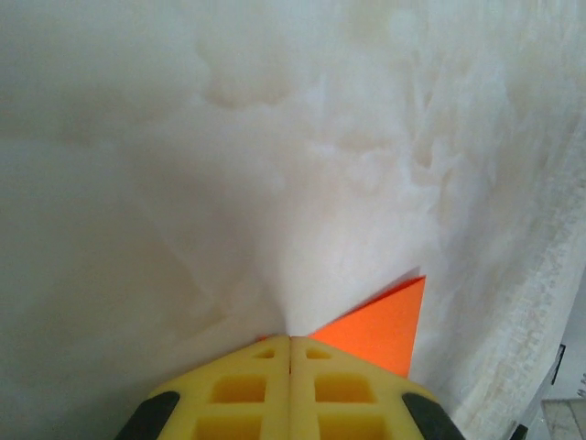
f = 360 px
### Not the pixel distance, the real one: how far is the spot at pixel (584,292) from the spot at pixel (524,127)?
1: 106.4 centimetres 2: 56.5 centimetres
2

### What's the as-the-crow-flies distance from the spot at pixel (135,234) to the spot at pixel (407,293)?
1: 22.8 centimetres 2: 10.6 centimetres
2

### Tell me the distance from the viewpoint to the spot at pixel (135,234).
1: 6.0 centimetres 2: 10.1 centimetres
1

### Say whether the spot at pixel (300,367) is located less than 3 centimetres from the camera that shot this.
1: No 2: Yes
1

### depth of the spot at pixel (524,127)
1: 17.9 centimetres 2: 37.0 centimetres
1

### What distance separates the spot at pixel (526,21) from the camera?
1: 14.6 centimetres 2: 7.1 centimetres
1

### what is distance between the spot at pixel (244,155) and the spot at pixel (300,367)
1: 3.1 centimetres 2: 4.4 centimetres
2

